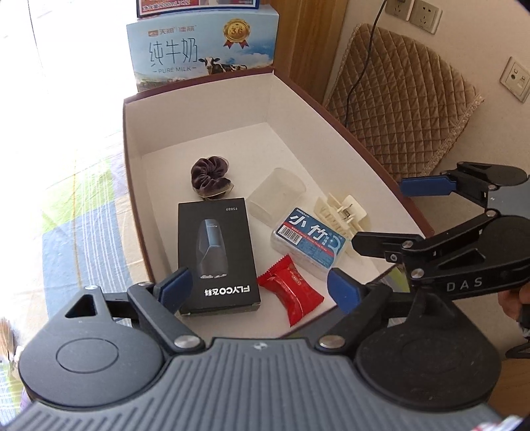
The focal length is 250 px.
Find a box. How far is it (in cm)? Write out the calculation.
Location: (214, 235)
Endpoints: (178, 259), (252, 253)
Apparent size = √((252 - 178)² + (259 - 253)²) = 74 px
Actual size ≈ 7.8 cm
Distance = focal length · actual size / apparent size = 250 · 7.8 / 74 = 26.4 cm
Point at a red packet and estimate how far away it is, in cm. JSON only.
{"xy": [284, 280], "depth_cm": 26.0}
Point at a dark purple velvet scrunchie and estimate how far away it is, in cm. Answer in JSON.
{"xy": [208, 181], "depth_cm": 31.4}
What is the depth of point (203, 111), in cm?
36.9
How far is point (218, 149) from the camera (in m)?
0.400
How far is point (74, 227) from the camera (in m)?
0.294
